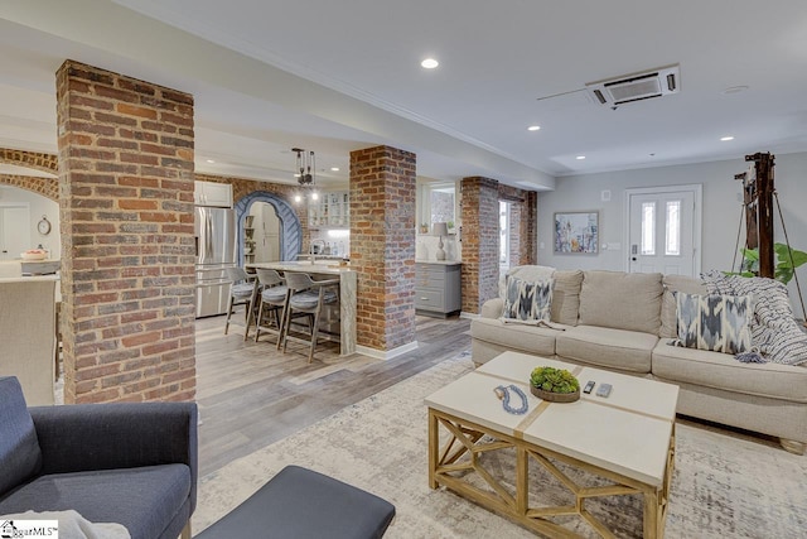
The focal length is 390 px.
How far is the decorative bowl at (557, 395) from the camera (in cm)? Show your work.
Edge pixels: (530, 392), (579, 397)
Actual span ≈ 24.6 cm
Span in pixels = √((579 - 530)² + (397 - 392)²) = 49 px
Distance = focal length × actual span / span in pixels = 390 × 24.6 / 49 = 195.8 cm
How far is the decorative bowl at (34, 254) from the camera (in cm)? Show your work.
Edge pixels: (20, 255), (47, 254)
Actual span ≈ 31.5 cm
Span in pixels = √((47 - 20)² + (255 - 254)²) = 27 px
Distance = focal length × actual span / span in pixels = 390 × 31.5 / 27 = 455.0 cm
